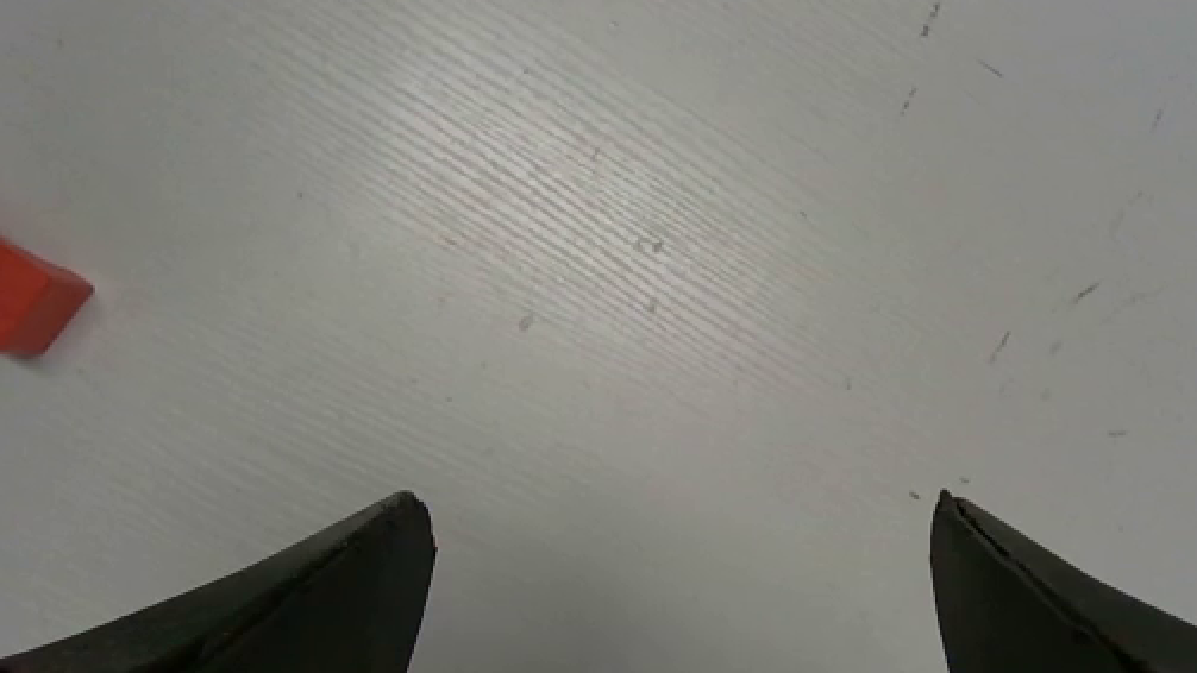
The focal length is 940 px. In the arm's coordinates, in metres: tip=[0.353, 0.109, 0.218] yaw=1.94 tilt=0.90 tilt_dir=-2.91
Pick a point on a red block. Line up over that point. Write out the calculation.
Red block: at (17, 300)
Where the gripper would land: (605, 454)
Gap right in the image ≈ -0.186 m
Gap up in the image ≈ 0.049 m
Image right, in the arm's axes = (cos(yaw), sin(yaw)) = (cos(1.94), sin(1.94)) = (-0.361, 0.933)
Image up, in the arm's axes = (-sin(yaw), cos(yaw)) = (-0.933, -0.361)
Move = gap right * image right + gap up * image up = -0.186 * (-0.361, 0.933) + 0.049 * (-0.933, -0.361) = (0.021, -0.191) m
New position = tip + move = (0.353, 0.109) + (0.021, -0.191) = (0.374, -0.082) m
Distance to move = sqrt(0.021^2 + (-0.191)^2) = 0.192 m
Lined up already (within 0.02 m)? 0.192 >= 0.02, so no
